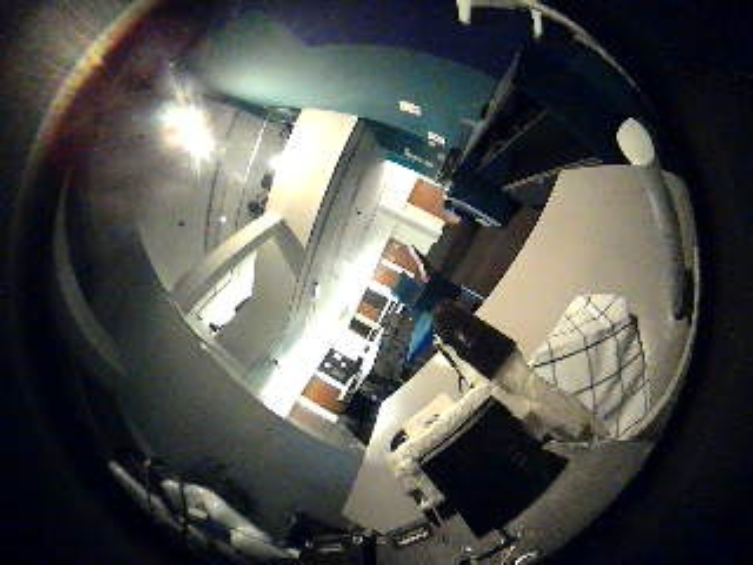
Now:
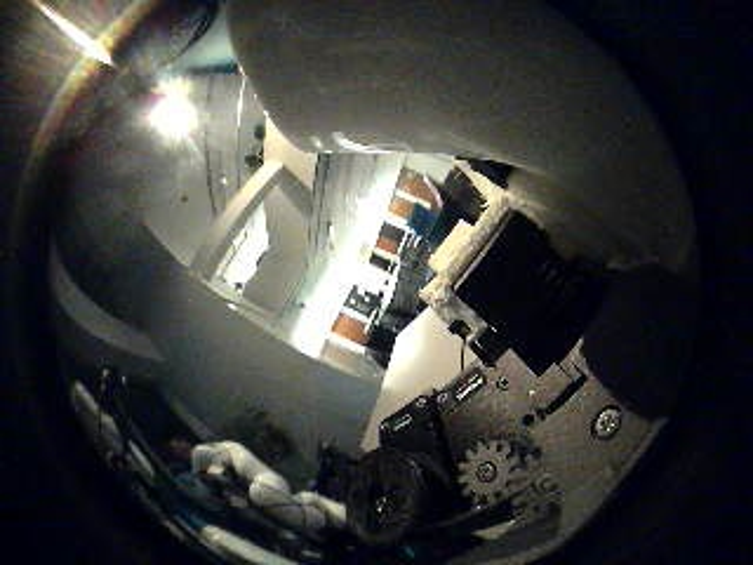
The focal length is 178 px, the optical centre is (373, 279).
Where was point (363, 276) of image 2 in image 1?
[341, 341]
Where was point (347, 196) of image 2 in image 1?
[335, 259]
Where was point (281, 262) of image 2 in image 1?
[261, 315]
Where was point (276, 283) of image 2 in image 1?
[253, 336]
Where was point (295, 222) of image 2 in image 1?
[282, 277]
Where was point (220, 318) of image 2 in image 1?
[190, 355]
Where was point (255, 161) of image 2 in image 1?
[256, 208]
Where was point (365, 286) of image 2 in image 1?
[343, 350]
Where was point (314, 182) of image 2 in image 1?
[308, 241]
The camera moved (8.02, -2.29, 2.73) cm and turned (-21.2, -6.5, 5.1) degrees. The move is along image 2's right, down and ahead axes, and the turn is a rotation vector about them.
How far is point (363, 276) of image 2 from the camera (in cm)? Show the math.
Same point in image 1: (341, 341)
Lens distortion: small
Without the rotation = (341, 341) rotated by (21.2, 6.5, -5.1) degrees = (365, 274)
Disparity in x = 365 - 363 = 2 px, too small to triangulate
Depth by eye: about 686.0 cm
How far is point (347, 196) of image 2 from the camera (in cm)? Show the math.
Same point in image 1: (335, 259)
Lens distortion: small
Without the rotation = (335, 259) rotated by (21.2, 6.5, -5.1) degrees = (348, 190)
Disparity in y = 190 - 196 = -6 px, too small to triangulate
Depth by eye: about 474.7 cm
